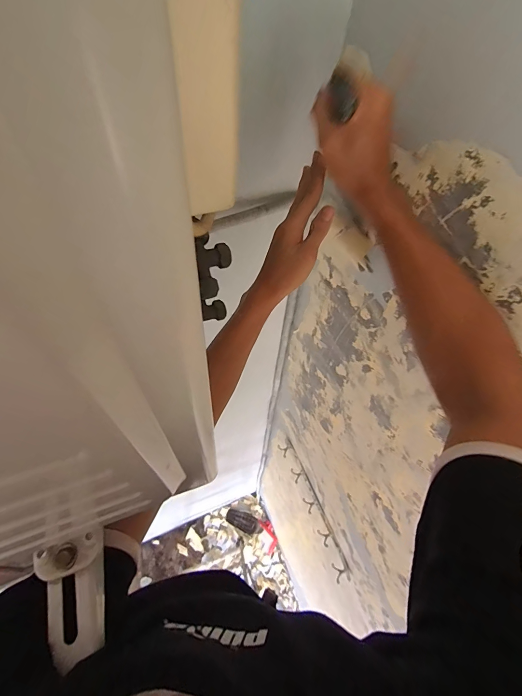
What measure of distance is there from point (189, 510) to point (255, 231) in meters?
2.064

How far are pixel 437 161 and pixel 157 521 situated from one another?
2305 mm

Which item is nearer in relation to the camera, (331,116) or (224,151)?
(224,151)

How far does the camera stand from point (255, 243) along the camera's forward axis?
515 millimetres

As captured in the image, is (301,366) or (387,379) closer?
(387,379)

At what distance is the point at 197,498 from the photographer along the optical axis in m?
2.022

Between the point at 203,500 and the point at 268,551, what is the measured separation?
0.586m

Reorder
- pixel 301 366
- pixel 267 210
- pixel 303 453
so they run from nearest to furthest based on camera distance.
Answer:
pixel 267 210 → pixel 301 366 → pixel 303 453

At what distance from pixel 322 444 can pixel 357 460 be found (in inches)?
7.01

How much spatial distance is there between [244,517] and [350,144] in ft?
7.897

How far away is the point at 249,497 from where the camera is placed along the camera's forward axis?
2.331 metres

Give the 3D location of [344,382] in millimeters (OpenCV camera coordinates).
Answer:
(163, 66, 632)

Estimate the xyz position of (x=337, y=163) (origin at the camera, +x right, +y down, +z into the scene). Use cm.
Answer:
(7.7, -18.6, 32.6)

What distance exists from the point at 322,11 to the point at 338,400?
59.0cm

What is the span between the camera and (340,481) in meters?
0.806

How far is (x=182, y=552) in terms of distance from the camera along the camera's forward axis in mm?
2221

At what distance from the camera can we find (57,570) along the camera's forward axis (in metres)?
0.254

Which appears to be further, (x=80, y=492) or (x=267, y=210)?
(x=267, y=210)

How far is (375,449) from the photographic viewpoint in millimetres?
595

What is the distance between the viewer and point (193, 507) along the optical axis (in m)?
2.086

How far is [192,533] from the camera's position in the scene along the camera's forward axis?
2.269 m

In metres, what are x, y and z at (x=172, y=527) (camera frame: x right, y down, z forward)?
(-0.575, 1.173, 2.118)

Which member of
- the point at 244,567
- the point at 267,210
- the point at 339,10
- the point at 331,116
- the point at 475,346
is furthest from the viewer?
the point at 244,567
